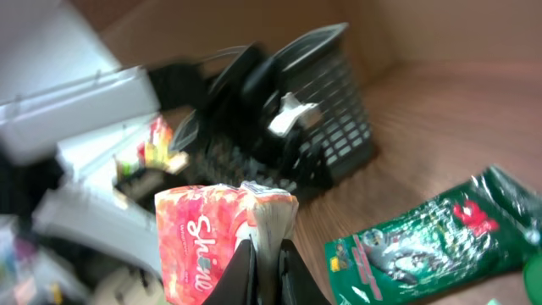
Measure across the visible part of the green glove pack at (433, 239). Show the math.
Actual size ≈ 12.2 cm
Opposite edges: (418, 207), (455, 285)
Size in the image = √((455 − 418)² + (285 − 207)²) = 86 px
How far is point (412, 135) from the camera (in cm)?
59.7
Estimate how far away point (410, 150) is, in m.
0.564
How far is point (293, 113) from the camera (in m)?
0.420
